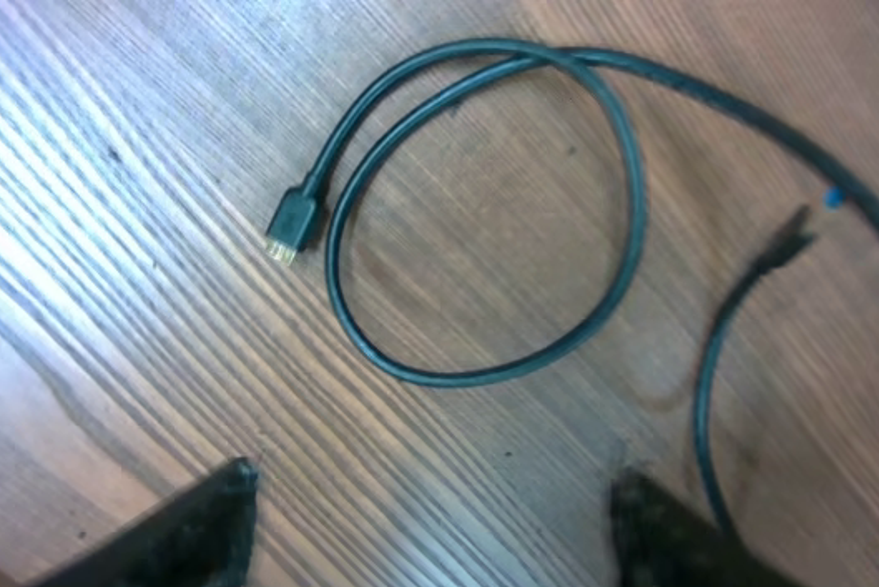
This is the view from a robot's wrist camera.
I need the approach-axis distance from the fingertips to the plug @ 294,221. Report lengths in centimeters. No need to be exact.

Around 12 centimeters forward.

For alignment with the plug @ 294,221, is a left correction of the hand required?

Yep.

